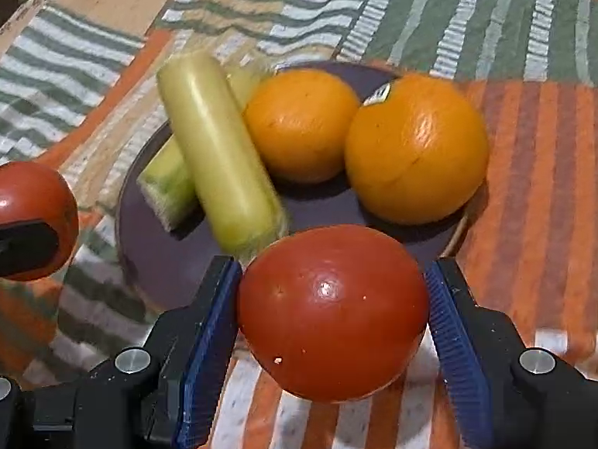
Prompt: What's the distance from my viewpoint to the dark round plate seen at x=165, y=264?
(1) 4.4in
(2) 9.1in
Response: 2

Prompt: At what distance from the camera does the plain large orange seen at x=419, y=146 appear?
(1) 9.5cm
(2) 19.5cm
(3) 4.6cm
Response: 2

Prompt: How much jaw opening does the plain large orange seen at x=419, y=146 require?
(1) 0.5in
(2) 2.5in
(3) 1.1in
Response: 2

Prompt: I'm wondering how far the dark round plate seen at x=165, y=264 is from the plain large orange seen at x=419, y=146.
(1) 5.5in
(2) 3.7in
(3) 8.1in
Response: 1

